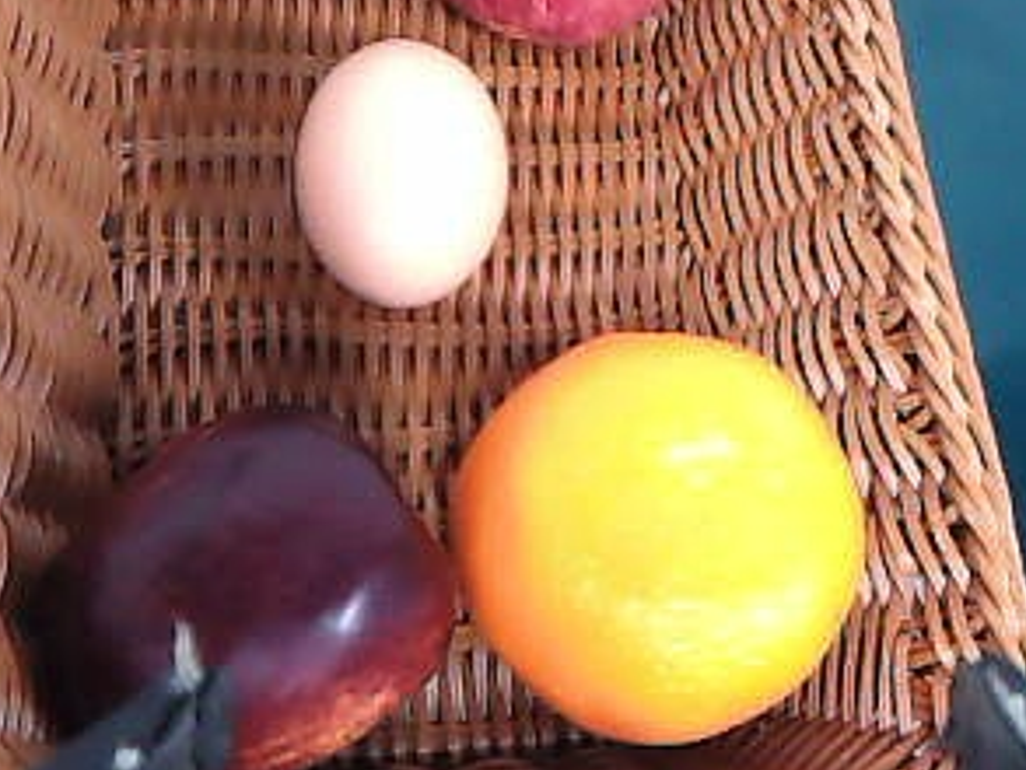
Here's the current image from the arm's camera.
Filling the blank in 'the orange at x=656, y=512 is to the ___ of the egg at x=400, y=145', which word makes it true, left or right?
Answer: right
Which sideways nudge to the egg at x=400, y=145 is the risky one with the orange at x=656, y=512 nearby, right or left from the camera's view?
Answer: right
